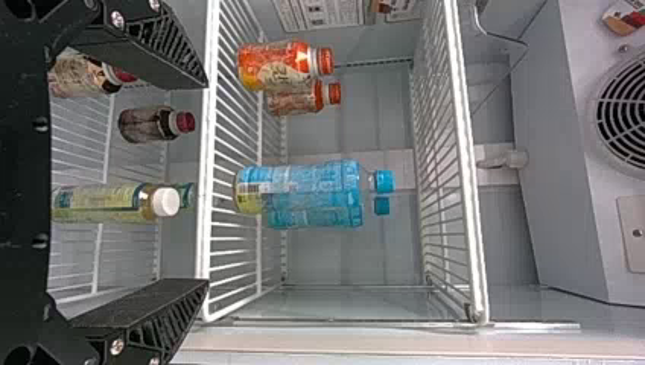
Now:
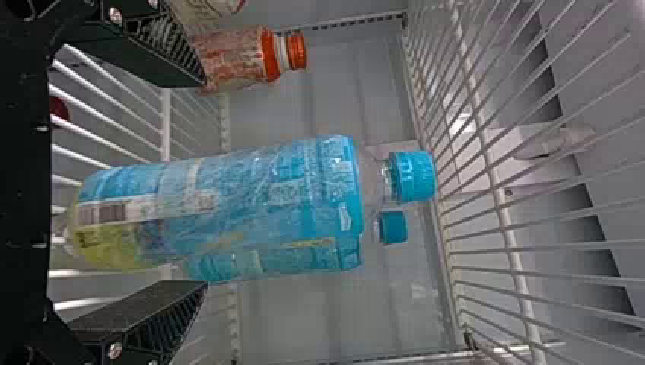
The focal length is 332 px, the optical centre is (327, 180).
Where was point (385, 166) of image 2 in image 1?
[372, 176]
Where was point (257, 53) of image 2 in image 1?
[311, 96]
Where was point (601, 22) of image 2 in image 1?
[536, 84]
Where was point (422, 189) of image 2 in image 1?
[387, 188]
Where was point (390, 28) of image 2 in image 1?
[402, 66]
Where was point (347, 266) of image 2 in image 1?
[354, 225]
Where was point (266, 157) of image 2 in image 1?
[319, 169]
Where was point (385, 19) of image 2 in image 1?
[398, 61]
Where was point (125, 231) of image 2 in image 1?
[257, 197]
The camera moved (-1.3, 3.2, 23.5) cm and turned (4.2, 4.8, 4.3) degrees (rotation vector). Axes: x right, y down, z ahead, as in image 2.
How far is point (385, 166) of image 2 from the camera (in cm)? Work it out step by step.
Same point in image 1: (372, 176)
Lens distortion: small
Corrected for the turn = (372, 176) rotated by (-4.2, -4.8, -4.3) degrees = (344, 198)
Disparity in x = 344 - 385 = -41 px
Pixels from centre = 344 - 327 = 17 px
Depth = (focal length * move right - pixels from centre * move ahead) / disparity = (332 * (-1.3) - 17 * 23.5) / (-41) = (-431.6 - 399.5) / (-41) = -831.1 / (-41) = 20.3 cm
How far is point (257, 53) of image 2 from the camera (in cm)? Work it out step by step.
Same point in image 1: (311, 96)
Lens distortion: small
Corrected for the turn = (311, 96) rotated by (-4.2, -4.8, -4.3) degrees = (278, 123)
Disparity in y = 123 - 53 = 70 px
Pixels from centre = 123 - 180 = -57 px
Depth = (focal length * move down - pixels from centre * move ahead) / disparity = (332 * 3.2 - (-57) * 23.5) / 70 = (1062.4 - (-1339.5)) / 70 = 2401.9 / 70 = 34.3 cm
